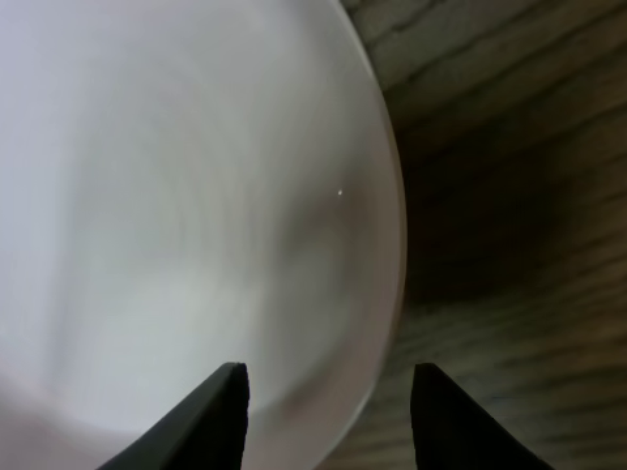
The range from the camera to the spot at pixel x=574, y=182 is 3.9 inches.
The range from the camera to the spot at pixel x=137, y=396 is 5.9 inches.
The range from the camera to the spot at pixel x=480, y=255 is 4.3 inches.
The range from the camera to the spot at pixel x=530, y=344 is 4.4 inches.
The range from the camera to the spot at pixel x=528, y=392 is 4.5 inches.
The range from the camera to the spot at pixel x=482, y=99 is 3.9 inches.
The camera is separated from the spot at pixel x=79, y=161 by 5.2 inches.
